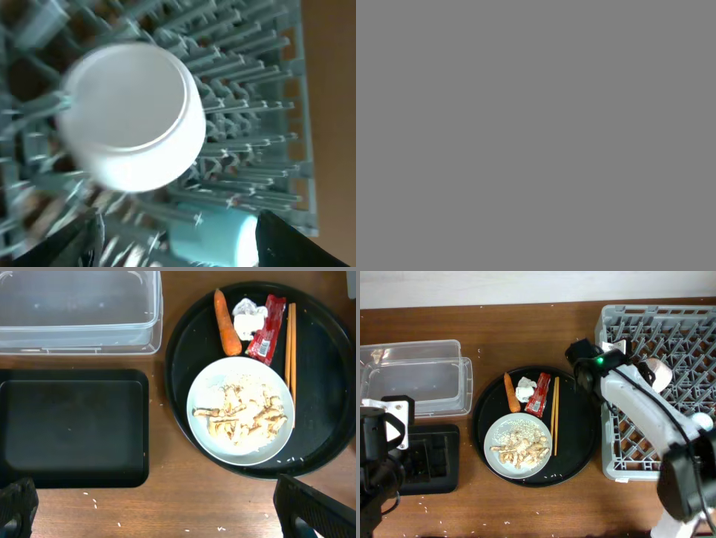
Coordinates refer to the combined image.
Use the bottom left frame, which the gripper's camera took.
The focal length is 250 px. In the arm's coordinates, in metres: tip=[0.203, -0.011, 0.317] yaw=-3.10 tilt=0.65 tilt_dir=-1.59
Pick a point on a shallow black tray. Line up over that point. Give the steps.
Shallow black tray: at (60, 429)
Going straight down, the gripper lands at: (149, 458)
Offset right in the picture ≈ -0.152 m
Offset up in the picture ≈ 0.046 m
Picture right, in the arm's axes = (cos(yaw), sin(yaw)) = (cos(-3.10), sin(-3.10)) = (-0.999, -0.042)
Picture up, in the arm's axes = (-sin(yaw), cos(yaw)) = (0.042, -0.999)
Move = offset right × picture right + offset up × picture up = -0.152 × (-0.999, -0.042) + 0.046 × (0.042, -0.999) = (0.154, -0.040) m
Target = tip + move = (0.203, -0.011) + (0.154, -0.040) = (0.357, -0.051) m
Length of the move = √(0.154² + (-0.040)²) = 0.159 m
Lined up to begin with (within 0.02 m)? 0.159 ≥ 0.02, so no
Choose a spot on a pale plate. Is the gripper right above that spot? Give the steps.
Pale plate: at (218, 375)
Going straight down, the gripper lands at: (149, 458)
Offset right in the picture ≈ 0.118 m
Offset up in the picture ≈ 0.145 m
Picture right, in the arm's axes = (cos(yaw), sin(yaw)) = (cos(-3.10), sin(-3.10)) = (-0.999, -0.042)
Picture up, in the arm's axes = (-sin(yaw), cos(yaw)) = (0.042, -0.999)
Move = offset right × picture right + offset up × picture up = 0.118 × (-0.999, -0.042) + 0.145 × (0.042, -0.999) = (-0.112, -0.150) m
Target = tip + move = (0.203, -0.011) + (-0.112, -0.150) = (0.091, -0.161) m
Length of the move = √((-0.112)² + (-0.150)²) = 0.187 m
Lined up (within 0.02 m)? 0.187 ≥ 0.02, so no
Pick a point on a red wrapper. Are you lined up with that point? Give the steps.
Red wrapper: at (267, 330)
Going straight down, the gripper lands at: (149, 458)
Offset right in the picture ≈ 0.214 m
Offset up in the picture ≈ 0.234 m
Picture right, in the arm's axes = (cos(yaw), sin(yaw)) = (cos(-3.10), sin(-3.10)) = (-0.999, -0.042)
Picture up, in the arm's axes = (-sin(yaw), cos(yaw)) = (0.042, -0.999)
Move = offset right × picture right + offset up × picture up = 0.214 × (-0.999, -0.042) + 0.234 × (0.042, -0.999) = (-0.204, -0.243) m
Target = tip + move = (0.203, -0.011) + (-0.204, -0.243) = (-0.001, -0.254) m
Length of the move = √((-0.204)² + (-0.243)²) = 0.317 m
Lined up (within 0.02 m)? 0.317 ≥ 0.02, so no
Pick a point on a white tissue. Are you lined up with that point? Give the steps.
White tissue: at (248, 317)
Going straight down, the gripper lands at: (149, 458)
Offset right in the picture ≈ 0.171 m
Offset up in the picture ≈ 0.248 m
Picture right, in the arm's axes = (cos(yaw), sin(yaw)) = (cos(-3.10), sin(-3.10)) = (-0.999, -0.042)
Picture up, in the arm's axes = (-sin(yaw), cos(yaw)) = (0.042, -0.999)
Move = offset right × picture right + offset up × picture up = 0.171 × (-0.999, -0.042) + 0.248 × (0.042, -0.999) = (-0.160, -0.255) m
Target = tip + move = (0.203, -0.011) + (-0.160, -0.255) = (0.043, -0.266) m
Length of the move = √((-0.160)² + (-0.255)²) = 0.301 m
Lined up (within 0.02 m)? 0.301 ≥ 0.02, so no
